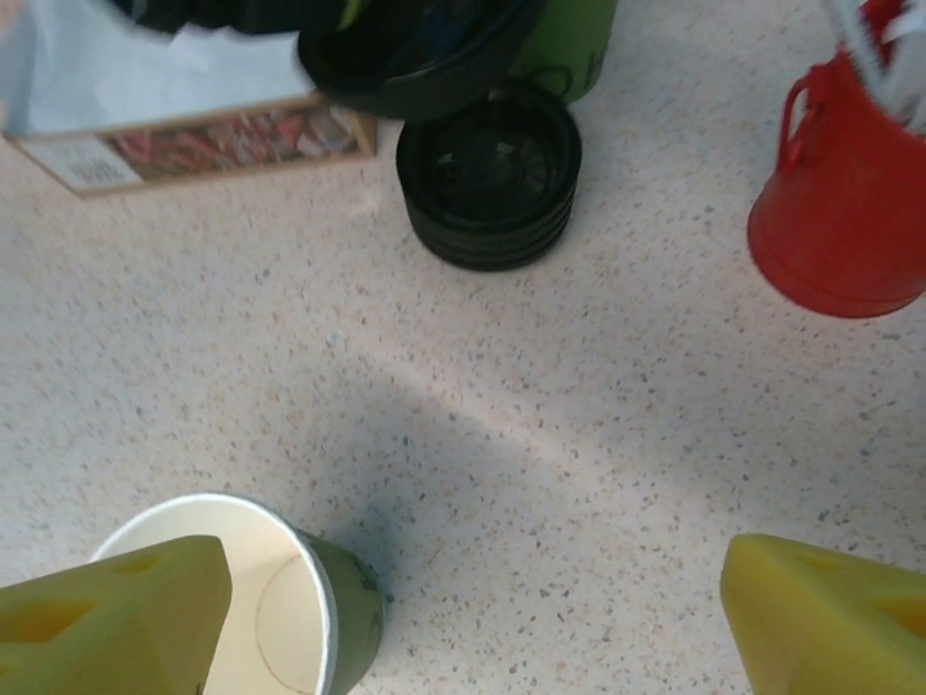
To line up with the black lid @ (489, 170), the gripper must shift right.
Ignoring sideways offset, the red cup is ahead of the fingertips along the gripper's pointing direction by 16 cm.
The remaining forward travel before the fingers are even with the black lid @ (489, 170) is 23 cm.
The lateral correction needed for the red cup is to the right.
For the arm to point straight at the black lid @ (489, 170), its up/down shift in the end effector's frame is 3 cm up.
